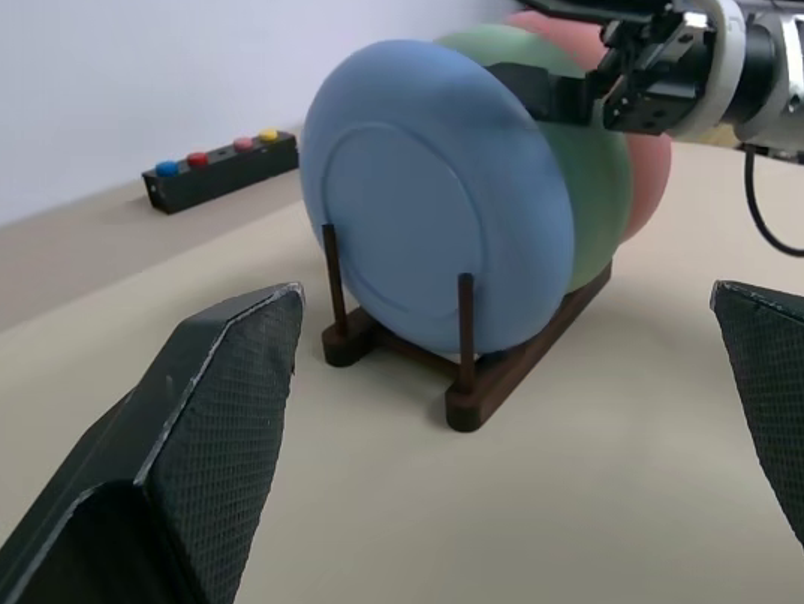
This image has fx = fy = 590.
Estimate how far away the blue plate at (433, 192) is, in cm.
30.7
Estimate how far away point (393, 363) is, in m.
0.379
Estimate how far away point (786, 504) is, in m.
0.080
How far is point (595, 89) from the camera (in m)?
0.295
